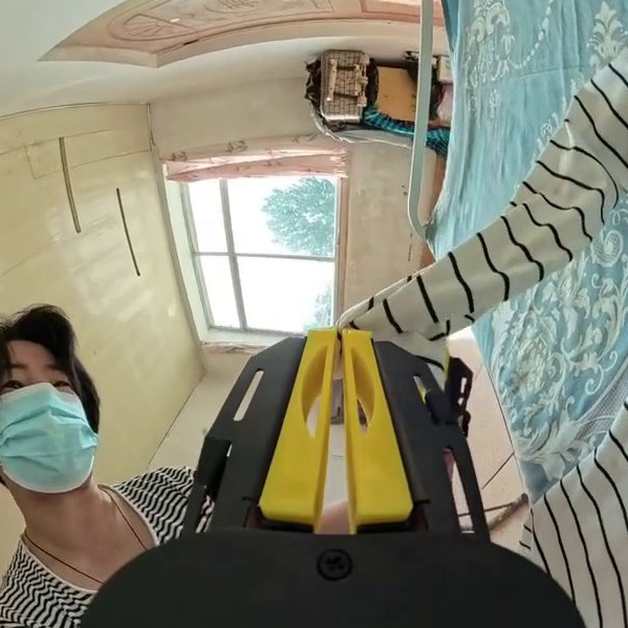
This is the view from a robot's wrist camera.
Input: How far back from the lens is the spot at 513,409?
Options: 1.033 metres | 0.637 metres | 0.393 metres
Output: 0.393 metres
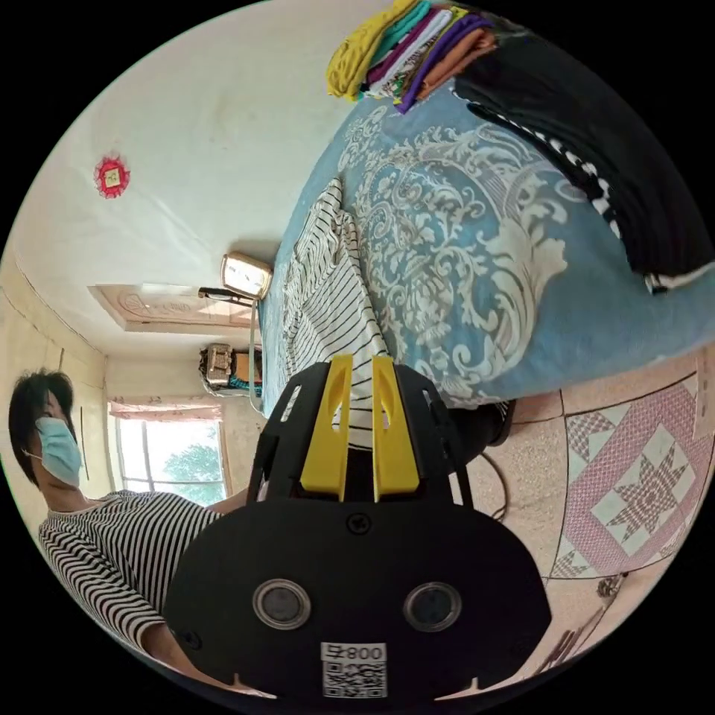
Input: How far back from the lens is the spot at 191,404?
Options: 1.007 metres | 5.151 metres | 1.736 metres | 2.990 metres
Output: 2.990 metres
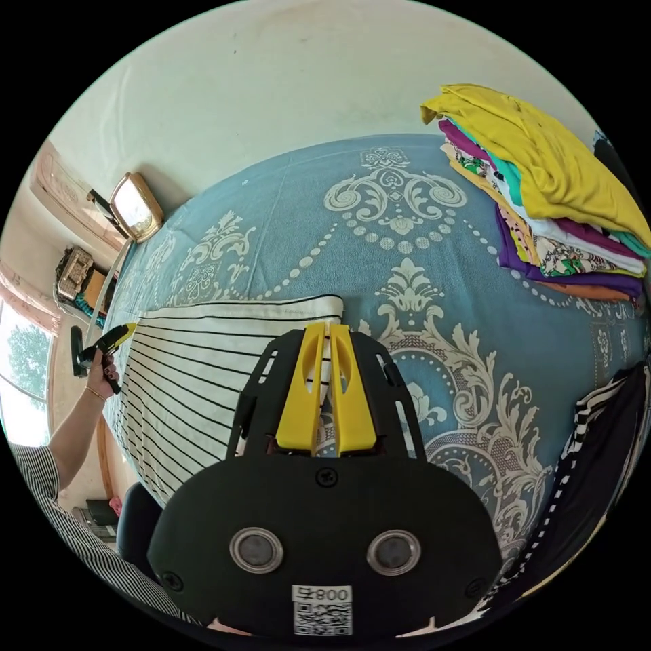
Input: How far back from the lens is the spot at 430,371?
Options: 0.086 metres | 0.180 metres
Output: 0.180 metres
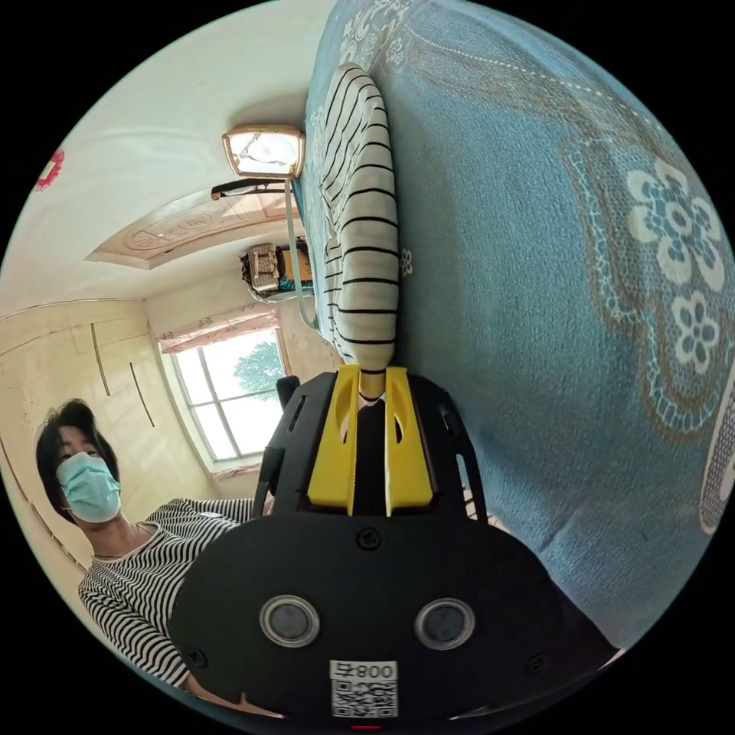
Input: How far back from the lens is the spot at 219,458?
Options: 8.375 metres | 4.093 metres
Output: 4.093 metres
